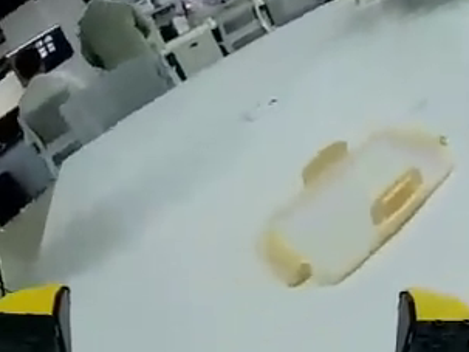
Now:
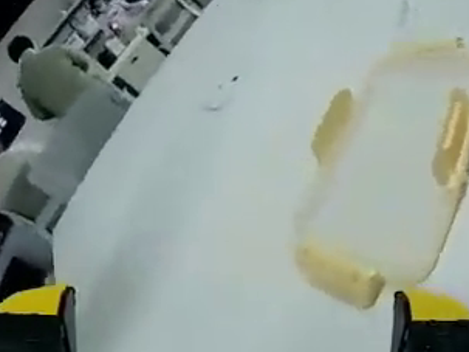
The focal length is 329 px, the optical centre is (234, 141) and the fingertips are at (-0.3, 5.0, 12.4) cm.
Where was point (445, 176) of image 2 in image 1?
[378, 219]
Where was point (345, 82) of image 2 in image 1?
[347, 137]
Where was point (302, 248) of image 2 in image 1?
[266, 236]
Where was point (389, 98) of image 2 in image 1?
[374, 159]
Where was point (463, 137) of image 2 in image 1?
[405, 200]
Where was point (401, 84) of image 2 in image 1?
[386, 153]
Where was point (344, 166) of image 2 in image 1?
[325, 193]
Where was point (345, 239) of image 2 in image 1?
[298, 238]
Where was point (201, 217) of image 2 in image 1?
[202, 194]
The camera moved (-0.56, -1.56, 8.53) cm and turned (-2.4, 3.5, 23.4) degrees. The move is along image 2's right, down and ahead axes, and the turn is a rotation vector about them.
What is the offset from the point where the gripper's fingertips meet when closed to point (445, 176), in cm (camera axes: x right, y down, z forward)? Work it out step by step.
Match in image 1: (378, 219)
Lens distortion: too large to triangulate
Depth ~ 15.1 cm
Right of the camera ~ 11.4 cm
Down from the camera ~ 1.9 cm
From the fingertips = (right, down, depth) - fingertips = (11.4, 1.9, 15.1) - (-0.3, 5.0, 12.4) = (11.7, -3.1, 2.7) cm
Between the fingers? no
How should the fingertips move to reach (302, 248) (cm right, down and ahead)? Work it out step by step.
Match in image 1: (266, 236)
Lens distortion: too large to triangulate
Depth ~ 22.1 cm
Right of the camera ~ 4.8 cm
Down from the camera ~ 7.6 cm
From the fingertips = (right, down, depth) - fingertips = (4.8, 7.6, 22.1) - (-0.3, 5.0, 12.4) = (5.1, 2.6, 9.7) cm
Between the fingers? no
